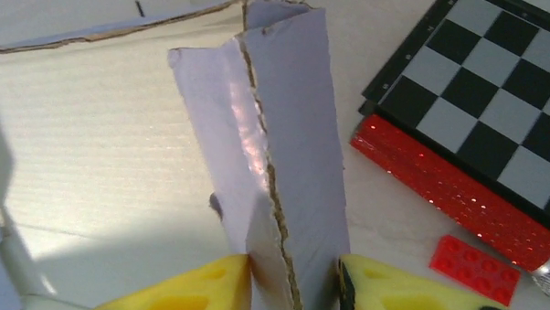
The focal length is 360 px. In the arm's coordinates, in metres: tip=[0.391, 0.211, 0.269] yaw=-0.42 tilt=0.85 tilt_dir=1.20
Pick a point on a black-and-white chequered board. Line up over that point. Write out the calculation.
Black-and-white chequered board: at (484, 81)
Spot straight below the gripper: (293, 273)
Offset right in the image ~ 0.170 m
Offset up in the image ~ 0.171 m
Image right, in the arm's axes = (cos(yaw), sin(yaw)) = (cos(-0.42), sin(-0.42)) = (0.913, -0.408)
Image up, in the arm's axes = (-sin(yaw), cos(yaw)) = (0.408, 0.913)
Move = offset right * image right + offset up * image up = 0.170 * (0.913, -0.408) + 0.171 * (0.408, 0.913) = (0.225, 0.087) m
New position = tip + move = (0.391, 0.211) + (0.225, 0.087) = (0.616, 0.298) m
Distance to move = sqrt(0.225**2 + 0.087**2) = 0.241 m
Lined up to begin with (within 0.02 m)? 0.241 >= 0.02, so no
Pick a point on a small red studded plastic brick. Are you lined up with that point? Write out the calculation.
Small red studded plastic brick: at (460, 261)
Spot straight below the gripper: (293, 273)
Offset right in the image ~ 0.129 m
Offset up in the image ~ 0.015 m
Image right, in the arm's axes = (cos(yaw), sin(yaw)) = (cos(-0.42), sin(-0.42)) = (0.913, -0.408)
Image up, in the arm's axes = (-sin(yaw), cos(yaw)) = (0.408, 0.913)
Move = offset right * image right + offset up * image up = 0.129 * (0.913, -0.408) + 0.015 * (0.408, 0.913) = (0.124, -0.039) m
New position = tip + move = (0.391, 0.211) + (0.124, -0.039) = (0.515, 0.172) m
Distance to move = sqrt(0.124**2 + (-0.039)**2) = 0.130 m
Lined up (within 0.02 m)? 0.130 >= 0.02, so no
